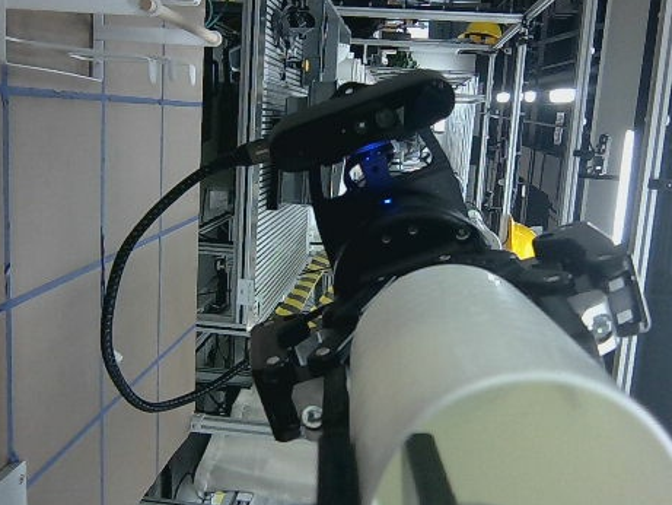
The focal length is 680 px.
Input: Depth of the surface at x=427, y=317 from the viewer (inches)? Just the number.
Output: 6.6
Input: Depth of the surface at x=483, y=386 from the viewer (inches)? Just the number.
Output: 5.1
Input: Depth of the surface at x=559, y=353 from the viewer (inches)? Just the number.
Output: 5.6
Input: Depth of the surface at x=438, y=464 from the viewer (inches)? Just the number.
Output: 5.5
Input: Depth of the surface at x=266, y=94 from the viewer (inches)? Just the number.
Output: 81.3
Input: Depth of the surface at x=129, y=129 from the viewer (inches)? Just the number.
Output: 41.3
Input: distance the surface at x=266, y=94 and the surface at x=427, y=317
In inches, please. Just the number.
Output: 77.8
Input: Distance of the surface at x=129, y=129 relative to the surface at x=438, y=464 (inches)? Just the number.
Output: 39.4
